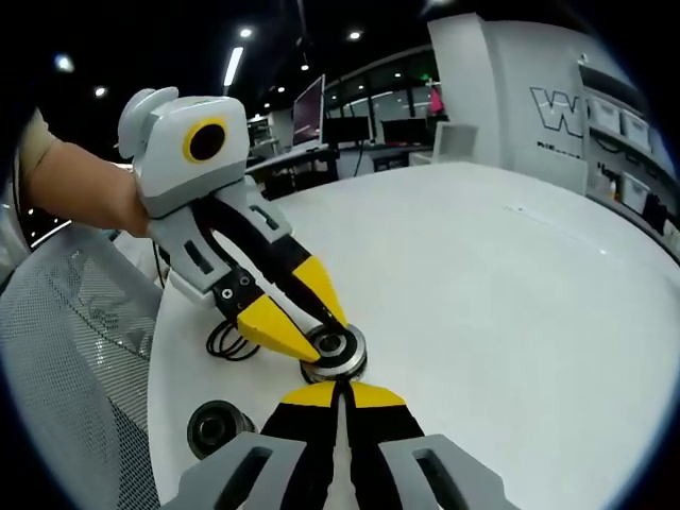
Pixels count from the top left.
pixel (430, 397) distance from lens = 10.9 centimeters.
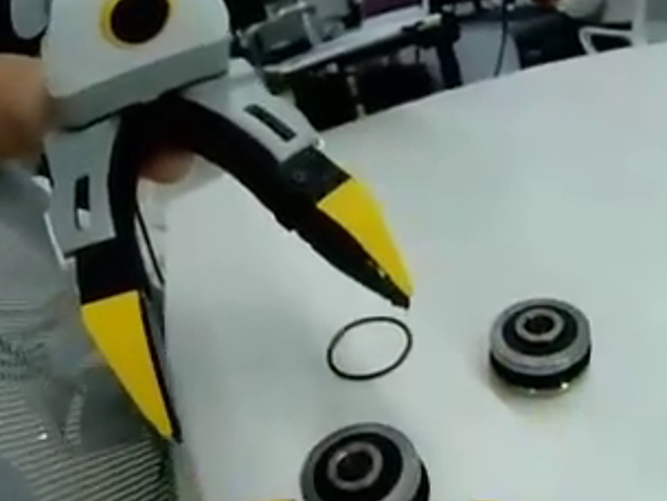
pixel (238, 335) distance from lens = 26.6 centimeters.
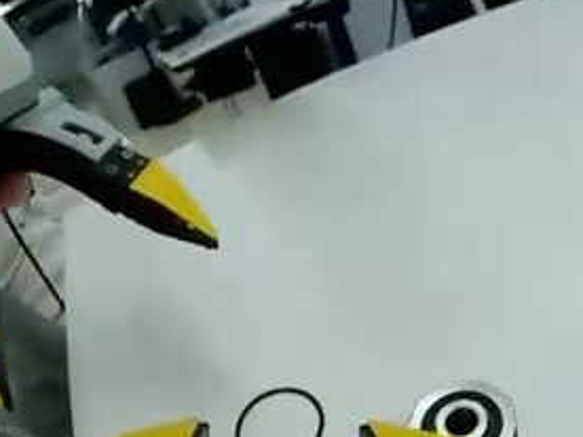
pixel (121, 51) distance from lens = 307.2 centimeters.
